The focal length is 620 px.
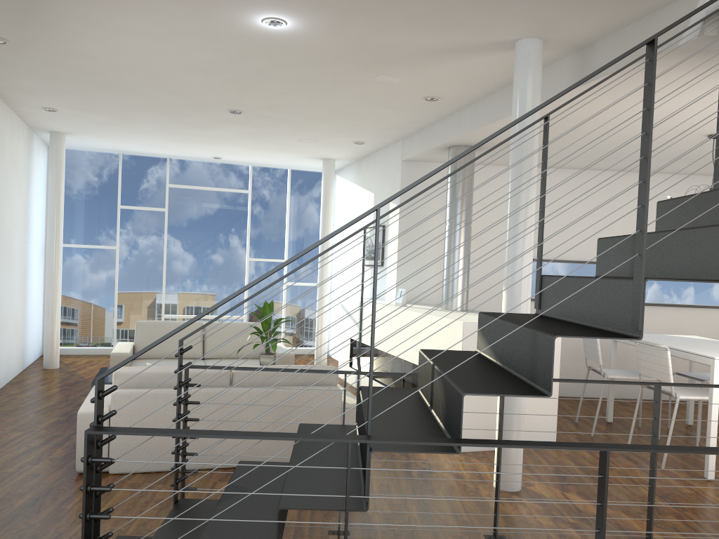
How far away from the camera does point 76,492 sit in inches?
120

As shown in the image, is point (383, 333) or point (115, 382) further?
point (383, 333)

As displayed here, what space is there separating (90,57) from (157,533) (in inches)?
118

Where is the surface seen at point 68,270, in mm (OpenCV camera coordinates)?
(-3421, -179, 7316)

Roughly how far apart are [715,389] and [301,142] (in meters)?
4.29

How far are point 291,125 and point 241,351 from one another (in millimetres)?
2218

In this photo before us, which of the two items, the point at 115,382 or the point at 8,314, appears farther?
the point at 8,314

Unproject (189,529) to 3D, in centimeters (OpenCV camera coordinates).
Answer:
(-63, 90, 231)

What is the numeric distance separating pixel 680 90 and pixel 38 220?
20.5 ft

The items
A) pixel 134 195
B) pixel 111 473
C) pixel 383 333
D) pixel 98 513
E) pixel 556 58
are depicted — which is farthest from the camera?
pixel 134 195

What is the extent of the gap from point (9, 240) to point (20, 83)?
1.54 metres

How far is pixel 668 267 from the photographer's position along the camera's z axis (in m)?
2.05

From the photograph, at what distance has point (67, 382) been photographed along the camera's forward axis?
5.72 metres

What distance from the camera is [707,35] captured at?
262 centimetres

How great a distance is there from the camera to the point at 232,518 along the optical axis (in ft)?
6.60

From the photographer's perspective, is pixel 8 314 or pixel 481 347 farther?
pixel 8 314

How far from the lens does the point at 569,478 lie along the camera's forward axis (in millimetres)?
3591

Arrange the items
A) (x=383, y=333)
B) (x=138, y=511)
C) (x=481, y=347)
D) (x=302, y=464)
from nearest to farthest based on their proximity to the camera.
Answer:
1. (x=302, y=464)
2. (x=481, y=347)
3. (x=138, y=511)
4. (x=383, y=333)

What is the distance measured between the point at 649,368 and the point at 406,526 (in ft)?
7.14

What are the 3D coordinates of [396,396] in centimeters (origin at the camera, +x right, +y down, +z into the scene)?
(14, 43, 242)

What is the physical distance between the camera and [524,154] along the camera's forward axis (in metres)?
3.28

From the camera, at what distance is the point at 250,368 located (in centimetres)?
267

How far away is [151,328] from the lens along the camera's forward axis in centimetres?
596
